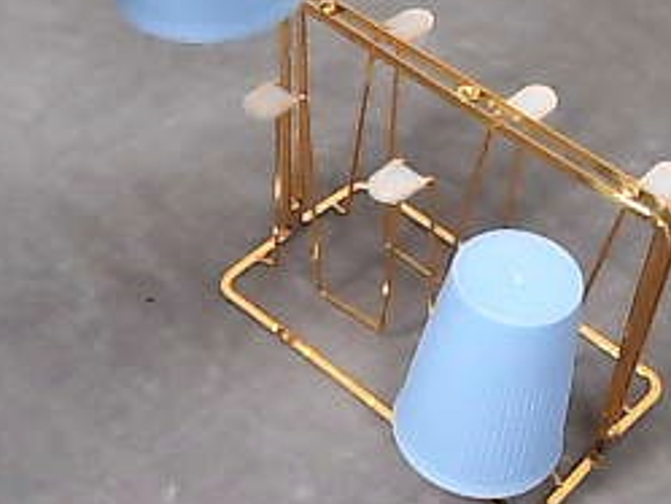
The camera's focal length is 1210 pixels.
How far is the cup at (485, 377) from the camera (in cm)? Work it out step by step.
True size ~ 12.4 cm
Endpoints: (469, 494), (506, 230)
Size in pixels = sqrt((506 - 469)**2 + (494 - 230)**2) = 267 px
Distance from the camera = focal length * true size / size in pixels = 1210 * 12.4 / 267 = 56.2 cm
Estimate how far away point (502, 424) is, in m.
0.525
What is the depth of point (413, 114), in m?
0.785
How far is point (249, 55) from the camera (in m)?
0.813
